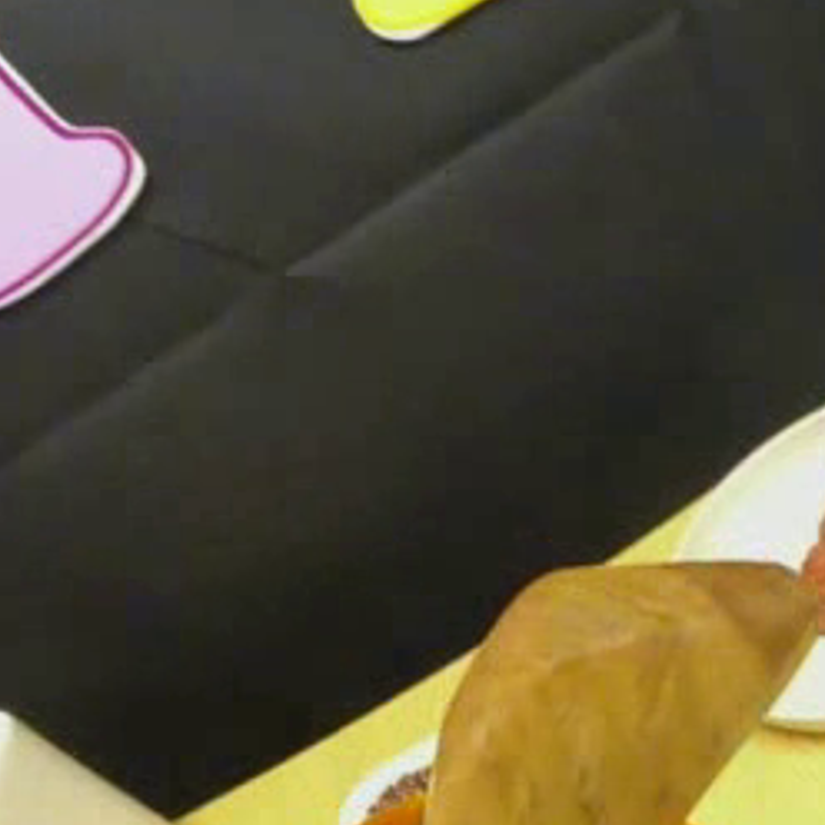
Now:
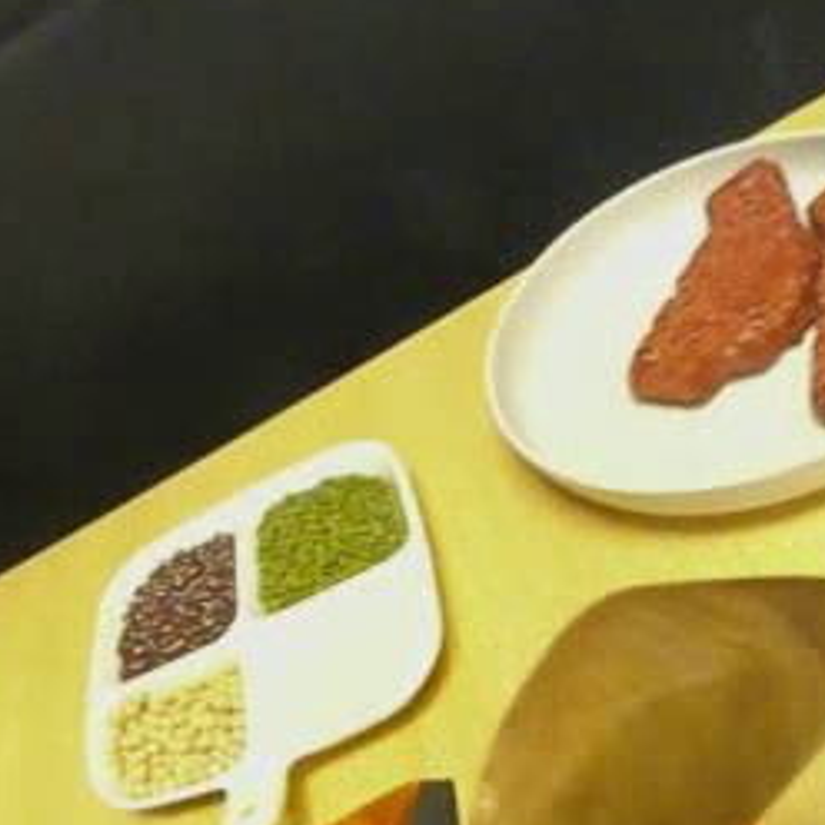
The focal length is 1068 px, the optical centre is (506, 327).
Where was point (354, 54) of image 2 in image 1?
[510, 317]
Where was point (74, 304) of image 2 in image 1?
[279, 554]
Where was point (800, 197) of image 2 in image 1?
out of view
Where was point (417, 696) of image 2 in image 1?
out of view
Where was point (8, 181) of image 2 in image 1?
[210, 451]
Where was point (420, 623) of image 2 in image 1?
out of view
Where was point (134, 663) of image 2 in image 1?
out of view
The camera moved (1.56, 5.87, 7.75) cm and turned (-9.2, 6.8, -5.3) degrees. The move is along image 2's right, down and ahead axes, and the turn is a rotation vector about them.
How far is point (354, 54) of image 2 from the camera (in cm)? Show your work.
In image 1: (510, 317)
Lens distortion: too large to triangulate
Depth by eye: about 59.6 cm
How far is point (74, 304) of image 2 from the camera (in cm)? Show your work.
In image 1: (279, 554)
Lens distortion: too large to triangulate
Depth by eye: about 59.9 cm
